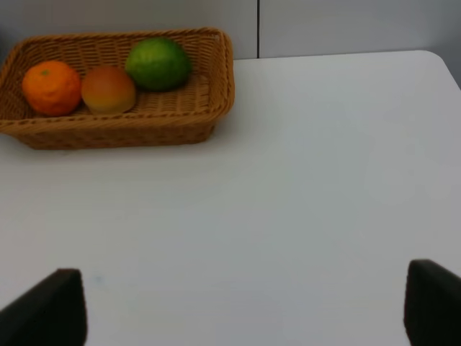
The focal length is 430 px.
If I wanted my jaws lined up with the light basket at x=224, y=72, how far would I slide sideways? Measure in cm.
Left by 0.9 cm.

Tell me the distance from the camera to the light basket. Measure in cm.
53.6 cm.

